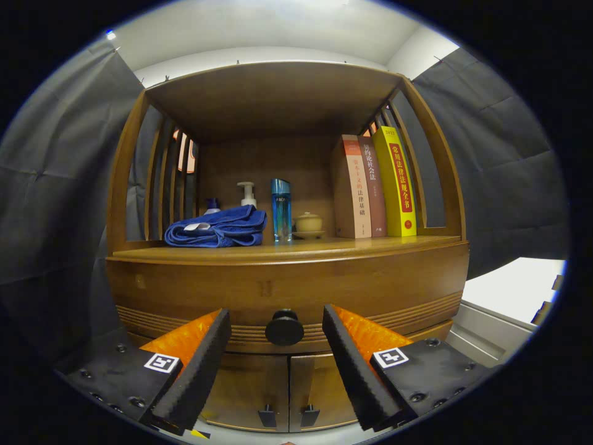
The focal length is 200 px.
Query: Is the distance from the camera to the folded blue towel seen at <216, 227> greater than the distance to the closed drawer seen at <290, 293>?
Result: Yes
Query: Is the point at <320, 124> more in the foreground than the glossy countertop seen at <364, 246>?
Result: No
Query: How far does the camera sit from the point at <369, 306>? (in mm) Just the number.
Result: 261
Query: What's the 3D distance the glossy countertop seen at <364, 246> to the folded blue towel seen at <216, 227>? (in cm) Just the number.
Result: 26.9
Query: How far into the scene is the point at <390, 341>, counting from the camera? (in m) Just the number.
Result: 0.085
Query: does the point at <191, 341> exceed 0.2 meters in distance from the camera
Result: No
